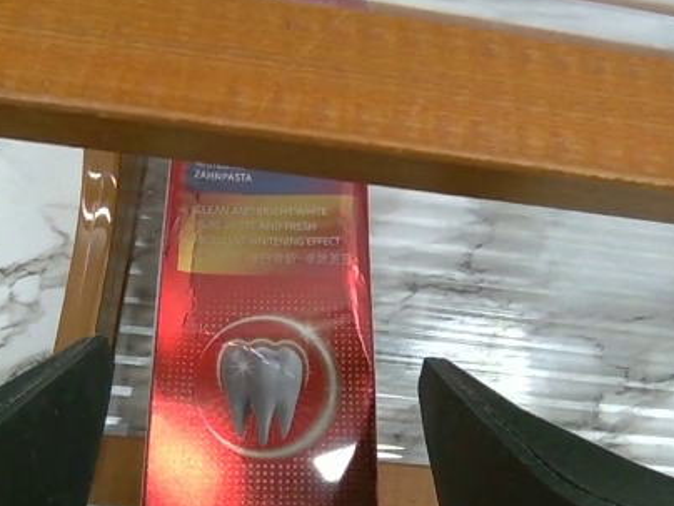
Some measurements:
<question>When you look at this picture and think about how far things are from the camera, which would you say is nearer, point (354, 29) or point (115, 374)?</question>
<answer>point (354, 29)</answer>
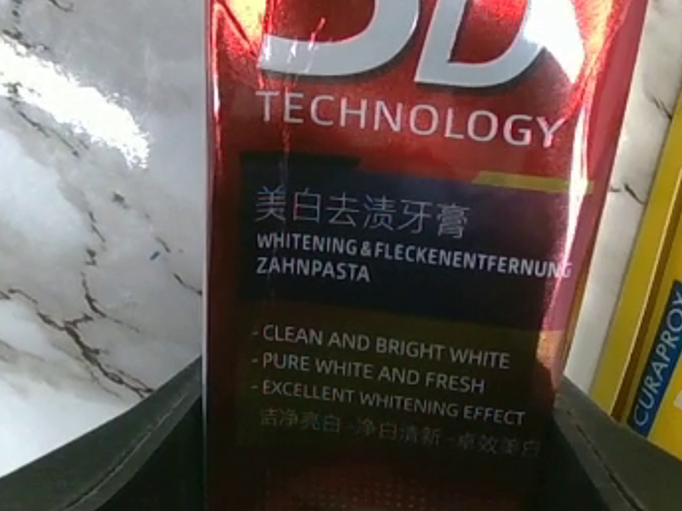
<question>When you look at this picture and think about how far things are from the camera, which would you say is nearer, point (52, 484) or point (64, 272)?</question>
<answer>point (52, 484)</answer>
